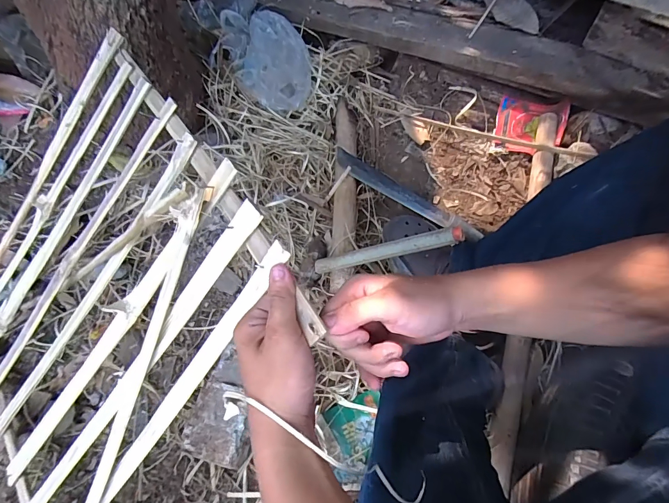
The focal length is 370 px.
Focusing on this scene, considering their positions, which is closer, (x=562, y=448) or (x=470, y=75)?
(x=562, y=448)

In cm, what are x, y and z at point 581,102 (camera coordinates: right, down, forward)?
(54.1, -32.5, 81.1)

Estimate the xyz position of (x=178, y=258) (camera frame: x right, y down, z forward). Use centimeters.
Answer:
(-14.2, 0.7, 33.7)

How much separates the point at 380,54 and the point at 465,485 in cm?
91.9

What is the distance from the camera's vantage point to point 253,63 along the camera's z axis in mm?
830

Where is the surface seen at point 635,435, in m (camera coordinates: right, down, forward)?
(0.337, 0.205, 0.415)

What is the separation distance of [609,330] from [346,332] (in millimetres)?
209

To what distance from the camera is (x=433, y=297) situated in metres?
0.27

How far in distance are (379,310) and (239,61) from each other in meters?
0.79

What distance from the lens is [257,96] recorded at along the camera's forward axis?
815 mm

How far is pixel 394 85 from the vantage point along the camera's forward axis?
0.91m

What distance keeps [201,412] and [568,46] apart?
1013 mm

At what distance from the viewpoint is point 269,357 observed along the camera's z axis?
253 mm

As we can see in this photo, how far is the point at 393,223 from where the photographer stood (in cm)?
67.9

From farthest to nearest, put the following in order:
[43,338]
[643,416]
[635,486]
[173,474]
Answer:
[43,338]
[173,474]
[643,416]
[635,486]

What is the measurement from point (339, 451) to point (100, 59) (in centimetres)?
63.5

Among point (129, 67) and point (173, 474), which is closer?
point (129, 67)

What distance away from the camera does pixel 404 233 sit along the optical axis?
668 millimetres

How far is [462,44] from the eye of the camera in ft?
2.68

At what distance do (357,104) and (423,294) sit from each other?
704 millimetres

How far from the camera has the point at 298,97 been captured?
2.770ft

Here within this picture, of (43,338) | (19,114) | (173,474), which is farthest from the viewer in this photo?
(19,114)

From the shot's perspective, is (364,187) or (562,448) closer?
(562,448)
